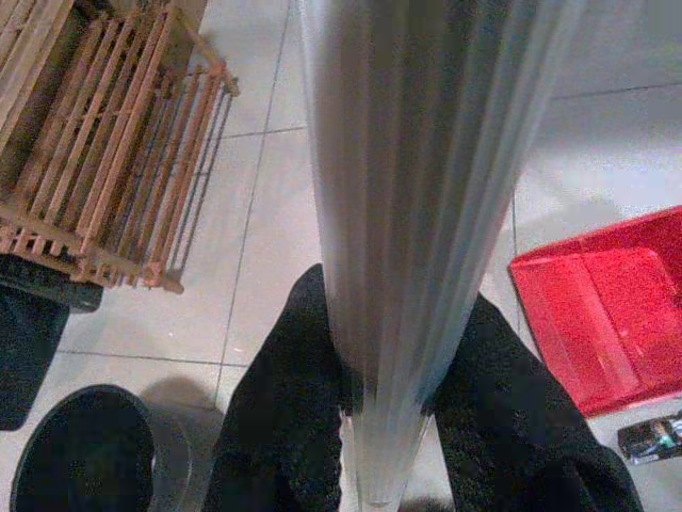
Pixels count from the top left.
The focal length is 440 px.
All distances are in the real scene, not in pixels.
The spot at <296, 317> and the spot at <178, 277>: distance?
95.8 centimeters.
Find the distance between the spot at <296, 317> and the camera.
7.5 centimeters.
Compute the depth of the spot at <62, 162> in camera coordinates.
85.4 centimeters.
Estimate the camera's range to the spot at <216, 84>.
103.4 centimeters.
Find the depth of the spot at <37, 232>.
66.5 centimeters.
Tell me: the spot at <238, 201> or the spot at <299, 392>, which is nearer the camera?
The spot at <299, 392>.
